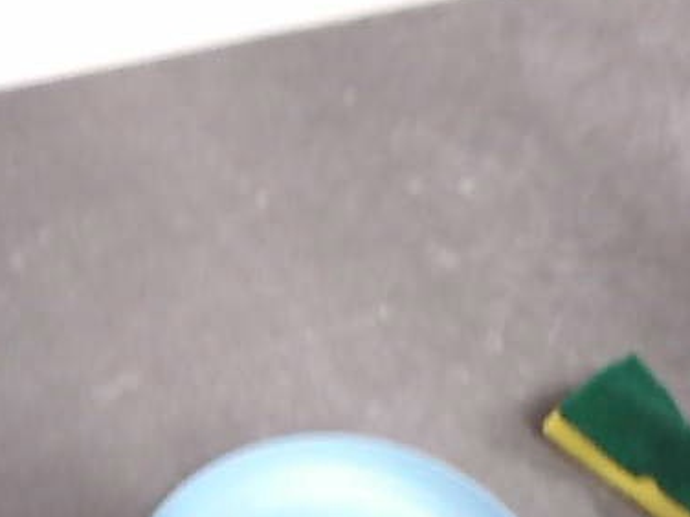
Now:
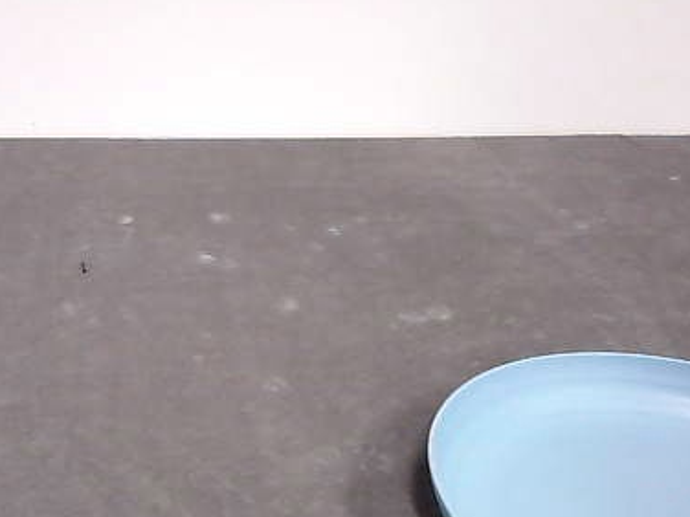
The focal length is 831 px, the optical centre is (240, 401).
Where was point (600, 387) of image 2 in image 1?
[268, 472]
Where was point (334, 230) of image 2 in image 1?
[18, 261]
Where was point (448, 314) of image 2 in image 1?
[138, 377]
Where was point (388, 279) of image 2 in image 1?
[77, 333]
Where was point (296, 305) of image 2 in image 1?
out of view
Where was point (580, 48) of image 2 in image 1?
out of view
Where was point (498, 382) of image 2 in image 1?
[176, 508]
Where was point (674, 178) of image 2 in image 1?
[348, 98]
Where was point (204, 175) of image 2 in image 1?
out of view
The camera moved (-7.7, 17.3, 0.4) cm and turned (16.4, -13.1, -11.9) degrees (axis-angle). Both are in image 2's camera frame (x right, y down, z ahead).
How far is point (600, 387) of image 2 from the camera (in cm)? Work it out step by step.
Same point in image 1: (268, 472)
Lens distortion: small
Without the rotation = (268, 472) rotated by (-16.4, 13.1, 11.9) degrees = (428, 757)
Shift in y = 757 - 387 = 370 px
Pixels from centre = 757 - 401 = 356 px
Depth = (focal length × move down - pixels from centre × move ahead) / shift = (831 × 17.3 - 356 × 0.4) / 370 = (14376.3 - 142.4) / 370 = 14233.9 / 370 = 38.5 cm
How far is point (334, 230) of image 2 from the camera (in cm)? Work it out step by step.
Same point in image 1: (18, 261)
Lens distortion: small
Without the rotation = (18, 261) rotated by (-16.4, 13.1, 11.9) degrees = (222, 479)
Shift in y = 479 - 230 = 249 px
Pixels from centre = 479 - 401 = 78 px
Depth = (focal length × move down - pixels from centre × move ahead) / shift = (831 × 17.3 - 78 × 0.4) / 249 = (14376.3 - 31.2) / 249 = 14345.1 / 249 = 57.6 cm
